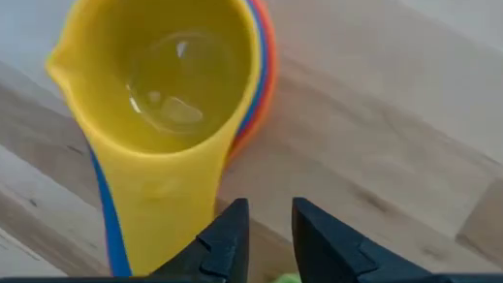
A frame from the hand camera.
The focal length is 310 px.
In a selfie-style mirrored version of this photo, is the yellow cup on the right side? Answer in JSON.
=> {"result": "yes"}
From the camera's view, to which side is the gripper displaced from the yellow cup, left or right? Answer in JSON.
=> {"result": "right"}
